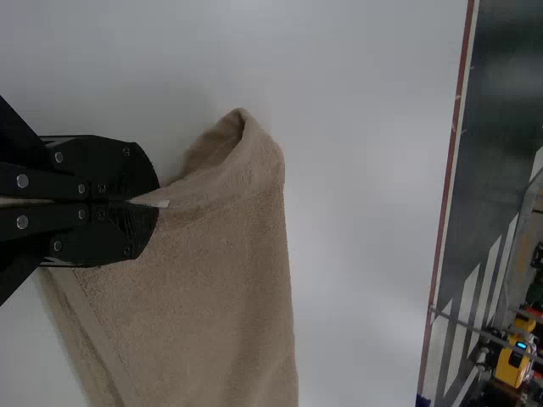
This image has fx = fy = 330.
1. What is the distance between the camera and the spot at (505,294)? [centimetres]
644.1 cm
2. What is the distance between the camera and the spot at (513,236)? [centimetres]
576.5 cm
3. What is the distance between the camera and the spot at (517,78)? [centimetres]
365.5 cm
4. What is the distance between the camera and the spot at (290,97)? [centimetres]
27.4 cm
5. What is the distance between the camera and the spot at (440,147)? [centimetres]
50.9 cm
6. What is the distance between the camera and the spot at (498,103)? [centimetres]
340.4 cm
